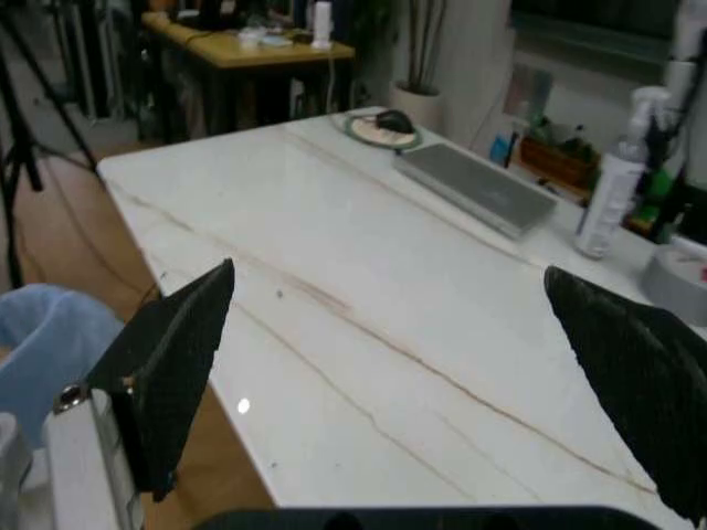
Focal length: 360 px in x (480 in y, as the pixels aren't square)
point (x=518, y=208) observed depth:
70.6 cm
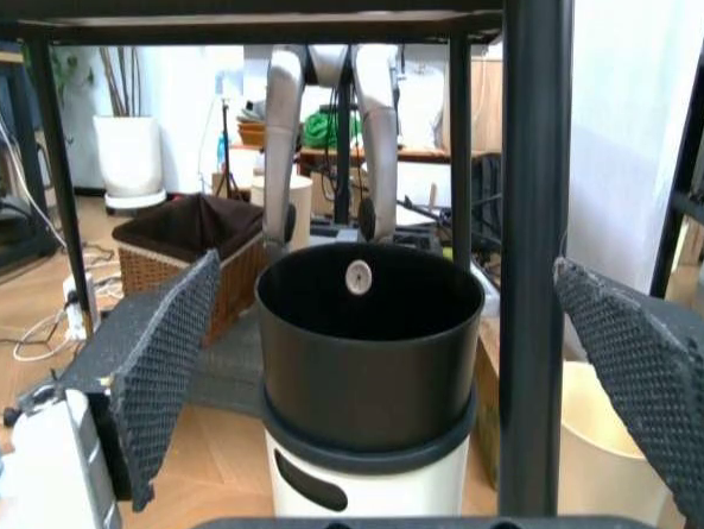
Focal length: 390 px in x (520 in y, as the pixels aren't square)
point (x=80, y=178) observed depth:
306.1 cm
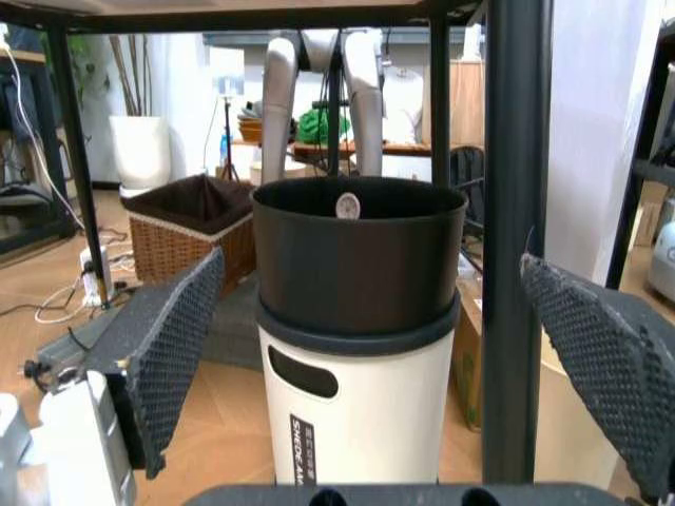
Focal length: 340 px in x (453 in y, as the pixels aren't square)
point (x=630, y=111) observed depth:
61.4 cm
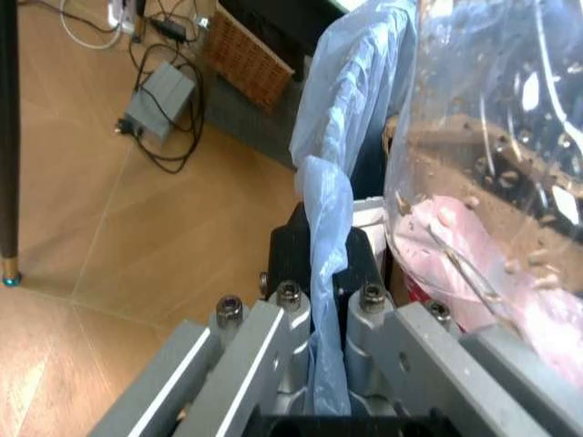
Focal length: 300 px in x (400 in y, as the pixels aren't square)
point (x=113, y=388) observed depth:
70.3 cm
